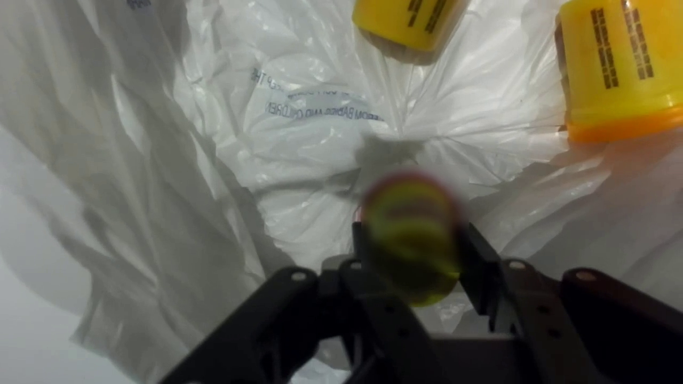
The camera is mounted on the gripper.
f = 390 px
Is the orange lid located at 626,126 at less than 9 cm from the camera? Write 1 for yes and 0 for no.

0

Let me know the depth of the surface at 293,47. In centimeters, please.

Approximately 18.3 cm.

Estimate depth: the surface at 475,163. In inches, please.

Approximately 7.7 in.

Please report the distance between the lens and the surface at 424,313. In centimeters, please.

Approximately 18.3 cm.

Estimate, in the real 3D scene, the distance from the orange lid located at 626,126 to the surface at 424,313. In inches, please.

Approximately 4.4 in.

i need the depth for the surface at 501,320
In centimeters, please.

Approximately 11.6 cm.

